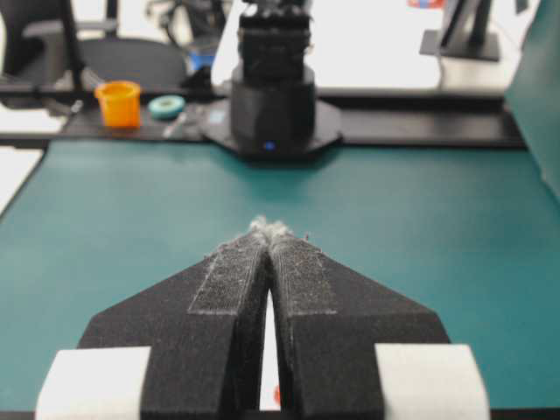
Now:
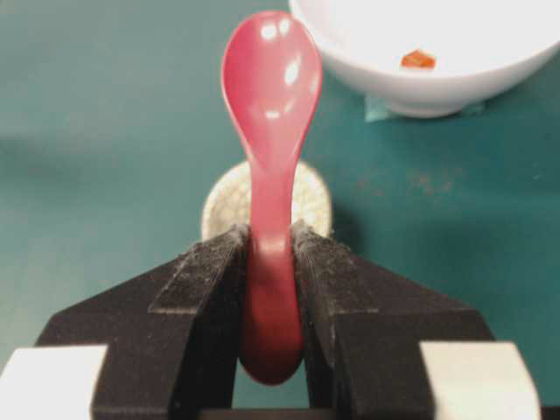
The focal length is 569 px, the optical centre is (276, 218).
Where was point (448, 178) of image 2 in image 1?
out of view
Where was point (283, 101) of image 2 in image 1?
out of view
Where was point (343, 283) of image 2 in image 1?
on the gripper
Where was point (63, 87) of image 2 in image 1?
[21, 354]
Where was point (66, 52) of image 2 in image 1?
[30, 320]
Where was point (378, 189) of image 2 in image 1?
out of view
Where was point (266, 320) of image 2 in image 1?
out of view
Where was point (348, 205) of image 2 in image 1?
out of view
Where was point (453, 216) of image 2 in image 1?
out of view
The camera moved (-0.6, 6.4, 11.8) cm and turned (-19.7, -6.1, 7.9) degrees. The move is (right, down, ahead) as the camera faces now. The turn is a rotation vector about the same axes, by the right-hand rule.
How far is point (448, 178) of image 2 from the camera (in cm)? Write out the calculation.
Same point in image 1: out of view, so can't triangulate
Depth ≈ 31.7 cm
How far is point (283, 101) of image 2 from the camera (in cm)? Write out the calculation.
Same point in image 1: out of view, so can't triangulate
Depth ≈ 17.1 cm
